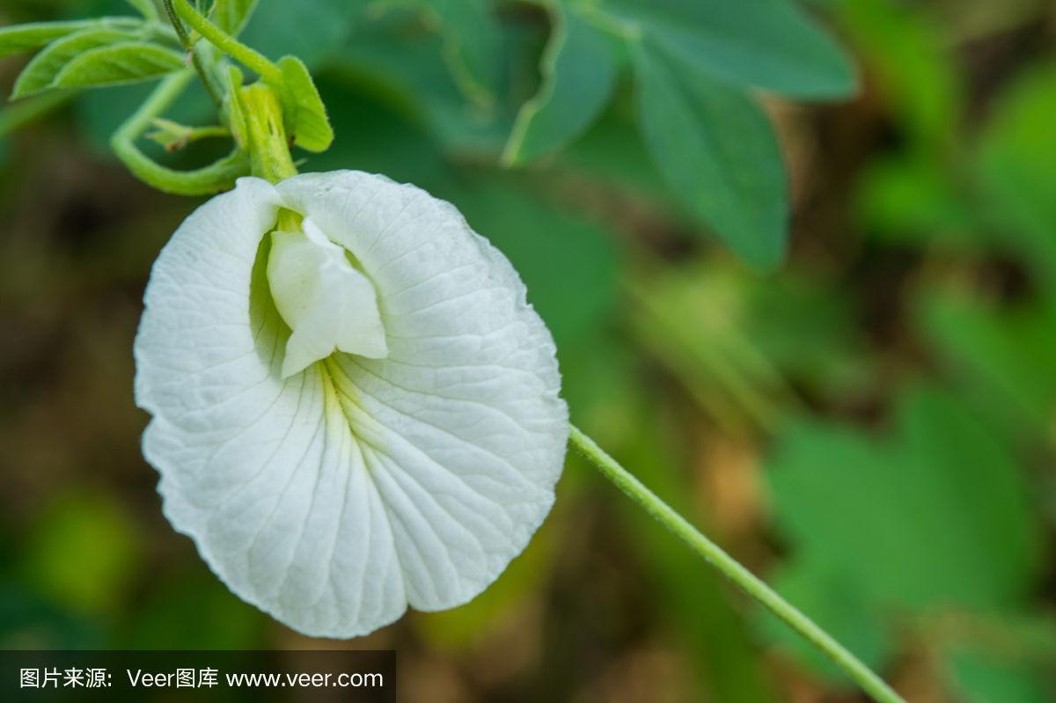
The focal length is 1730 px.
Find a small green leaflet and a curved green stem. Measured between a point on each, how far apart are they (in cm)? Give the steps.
Small green leaflet: at (715, 155), depth ~ 21.0 cm
Curved green stem: at (163, 173), depth ~ 15.5 cm
Gap across the image ~ 5.6 cm
Depth gap = 21.0 - 15.5 = 5.5 cm
Straight-line distance = sqrt(gap across the image**2 + depth gap**2) = sqrt(5.6**2 + 5.5**2) = 7.8 cm
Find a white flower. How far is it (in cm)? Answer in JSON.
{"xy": [348, 399], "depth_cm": 15.1}
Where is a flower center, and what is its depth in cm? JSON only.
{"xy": [322, 297], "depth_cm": 14.3}
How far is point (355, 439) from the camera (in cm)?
14.8
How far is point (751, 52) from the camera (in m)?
0.22
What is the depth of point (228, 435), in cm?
14.1
